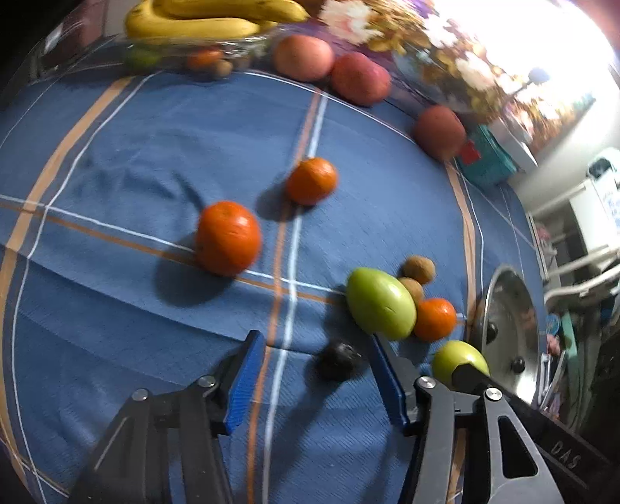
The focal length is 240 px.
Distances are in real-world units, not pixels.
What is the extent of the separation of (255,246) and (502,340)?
0.329m

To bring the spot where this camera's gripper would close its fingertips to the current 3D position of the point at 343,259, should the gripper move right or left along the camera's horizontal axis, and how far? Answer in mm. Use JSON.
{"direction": "right", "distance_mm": 21}

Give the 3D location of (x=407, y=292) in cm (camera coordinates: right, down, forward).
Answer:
(5.9, 1.3, 14.3)

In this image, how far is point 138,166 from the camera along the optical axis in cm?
12.5

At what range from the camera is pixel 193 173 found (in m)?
0.142

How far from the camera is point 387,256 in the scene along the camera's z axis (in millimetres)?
187

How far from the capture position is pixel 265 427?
0.384 ft

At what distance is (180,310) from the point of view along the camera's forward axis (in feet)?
0.388

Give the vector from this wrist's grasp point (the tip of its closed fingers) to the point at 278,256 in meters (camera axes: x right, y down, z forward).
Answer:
(-0.022, -0.045, 0.021)

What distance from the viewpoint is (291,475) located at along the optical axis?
11.1 centimetres

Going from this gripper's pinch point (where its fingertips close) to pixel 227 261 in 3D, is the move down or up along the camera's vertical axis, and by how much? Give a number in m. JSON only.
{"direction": "up", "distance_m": 0.040}

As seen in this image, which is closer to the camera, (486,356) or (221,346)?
(221,346)

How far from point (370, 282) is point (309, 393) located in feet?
0.257

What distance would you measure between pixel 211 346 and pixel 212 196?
0.314ft

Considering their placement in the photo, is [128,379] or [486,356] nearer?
[128,379]

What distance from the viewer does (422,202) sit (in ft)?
0.745

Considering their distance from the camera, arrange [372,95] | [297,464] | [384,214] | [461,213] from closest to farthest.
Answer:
1. [297,464]
2. [384,214]
3. [372,95]
4. [461,213]

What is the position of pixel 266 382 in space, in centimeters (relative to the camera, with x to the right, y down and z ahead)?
(-2.8, 6.4, 12.6)

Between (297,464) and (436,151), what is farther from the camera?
(436,151)

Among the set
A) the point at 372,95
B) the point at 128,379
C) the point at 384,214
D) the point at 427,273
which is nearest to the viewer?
the point at 128,379

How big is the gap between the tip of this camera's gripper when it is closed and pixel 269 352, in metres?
0.029

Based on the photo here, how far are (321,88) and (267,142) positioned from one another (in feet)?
0.461

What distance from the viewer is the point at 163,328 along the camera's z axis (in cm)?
11.1

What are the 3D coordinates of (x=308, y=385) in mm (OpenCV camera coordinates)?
(-4, 70, 135)

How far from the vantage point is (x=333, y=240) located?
17.1 cm

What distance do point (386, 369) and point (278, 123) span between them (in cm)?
20.8

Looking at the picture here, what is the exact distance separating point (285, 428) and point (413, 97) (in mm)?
435
